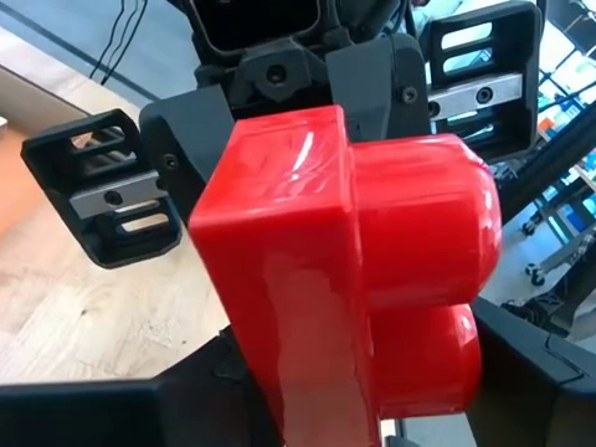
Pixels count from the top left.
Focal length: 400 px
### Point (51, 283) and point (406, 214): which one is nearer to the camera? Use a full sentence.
Of point (51, 283) and point (406, 214), the lower depth value goes to point (406, 214).

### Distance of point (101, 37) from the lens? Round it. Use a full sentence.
The range from the camera to point (101, 37) is 237 centimetres.

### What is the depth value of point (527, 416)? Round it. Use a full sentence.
The picture puts point (527, 416) at a depth of 6 centimetres.

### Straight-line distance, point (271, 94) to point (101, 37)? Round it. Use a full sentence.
The direct distance between point (271, 94) and point (101, 37) works out to 268 centimetres.

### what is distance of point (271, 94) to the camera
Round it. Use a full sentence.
The range from the camera to point (271, 94) is 14 centimetres.

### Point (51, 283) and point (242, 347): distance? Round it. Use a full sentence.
Between point (51, 283) and point (242, 347), the distance is 40 centimetres.

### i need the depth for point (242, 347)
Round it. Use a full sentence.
Measured from the camera, point (242, 347) is 7 centimetres away.

